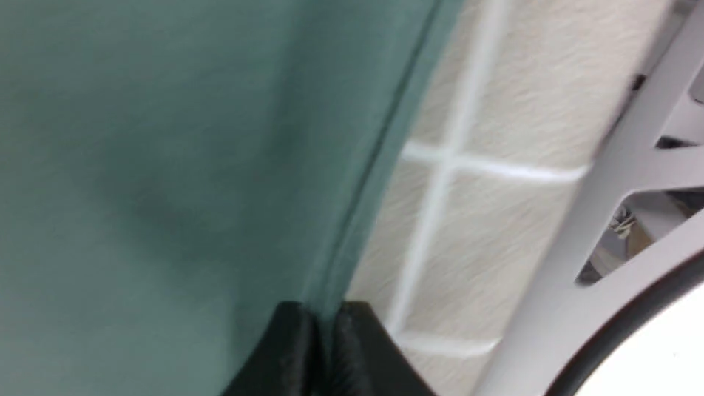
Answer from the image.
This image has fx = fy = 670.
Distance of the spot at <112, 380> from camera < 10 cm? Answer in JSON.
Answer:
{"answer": false}
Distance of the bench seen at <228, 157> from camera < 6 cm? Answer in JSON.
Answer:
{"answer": false}
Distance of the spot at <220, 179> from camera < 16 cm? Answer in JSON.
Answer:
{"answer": true}
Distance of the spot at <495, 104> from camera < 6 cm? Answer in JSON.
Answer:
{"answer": false}
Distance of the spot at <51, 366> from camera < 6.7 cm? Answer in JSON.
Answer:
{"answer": false}
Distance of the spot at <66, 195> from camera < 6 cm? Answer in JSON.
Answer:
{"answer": false}
